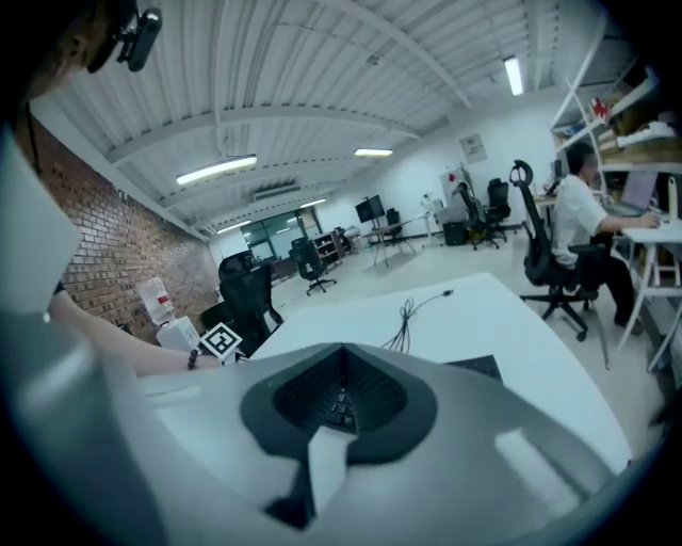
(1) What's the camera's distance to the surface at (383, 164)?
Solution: ~4.4 m.
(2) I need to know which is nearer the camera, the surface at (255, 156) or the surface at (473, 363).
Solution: The surface at (473, 363).
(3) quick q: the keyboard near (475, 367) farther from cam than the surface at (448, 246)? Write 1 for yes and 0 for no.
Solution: 0
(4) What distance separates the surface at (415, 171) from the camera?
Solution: ~3.7 m.
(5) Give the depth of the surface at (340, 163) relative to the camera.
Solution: ~4.0 m.
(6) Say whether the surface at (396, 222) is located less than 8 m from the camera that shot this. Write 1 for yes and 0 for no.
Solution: 1
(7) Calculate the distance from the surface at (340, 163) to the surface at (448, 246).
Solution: ~3.4 m.
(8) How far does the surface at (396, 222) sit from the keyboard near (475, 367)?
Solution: ~5.0 m.
